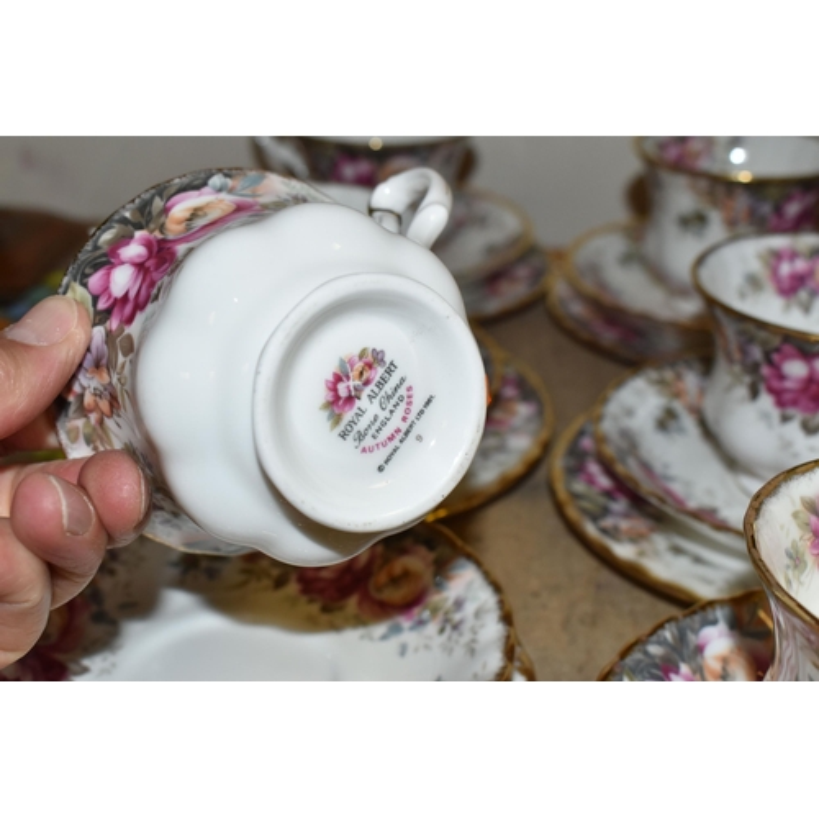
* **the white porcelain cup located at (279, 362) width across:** 8.8 cm
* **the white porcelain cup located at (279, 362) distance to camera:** 27.4 cm
